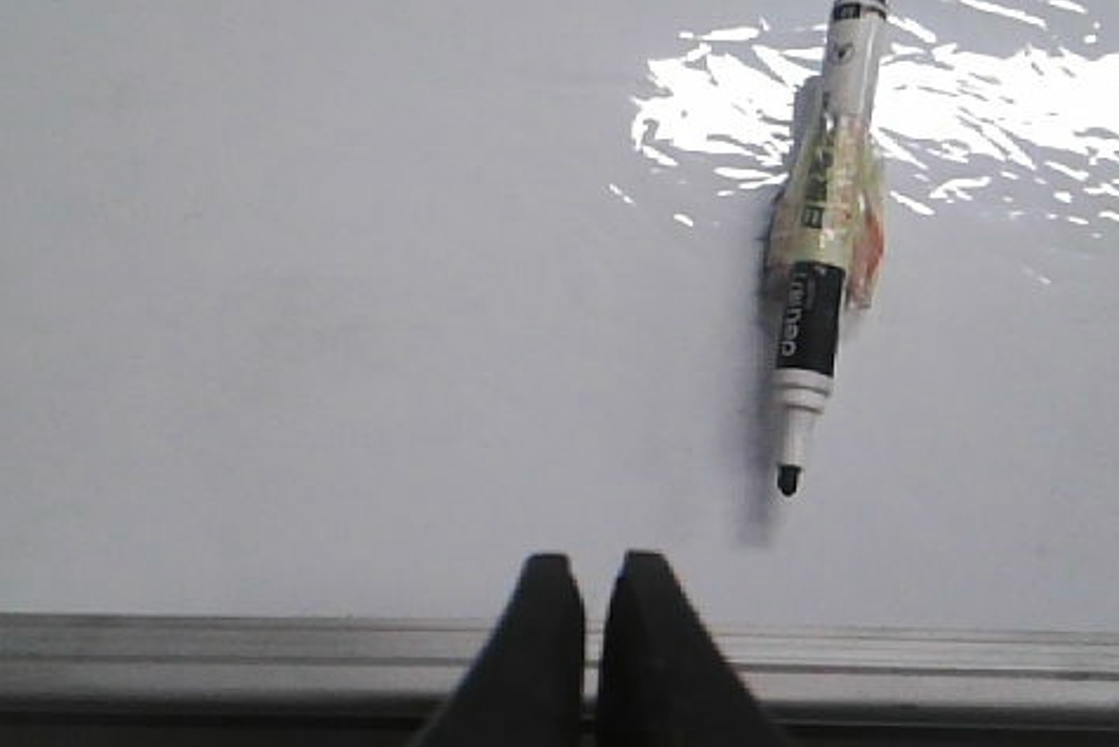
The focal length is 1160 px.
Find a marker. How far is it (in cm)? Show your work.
Position in the image: (825, 225)
Opposite edges: (771, 238), (882, 239)
Span in the image = sqrt((882 - 771)^2 + (239 - 238)^2) = 111 px
Real span ≈ 2.9 cm
Distance from the camera = focal length * real span / span in the image = 1160 * 2.9 / 111 = 30.3 cm
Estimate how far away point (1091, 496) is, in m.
0.30
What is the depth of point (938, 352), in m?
0.30
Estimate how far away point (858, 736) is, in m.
0.27
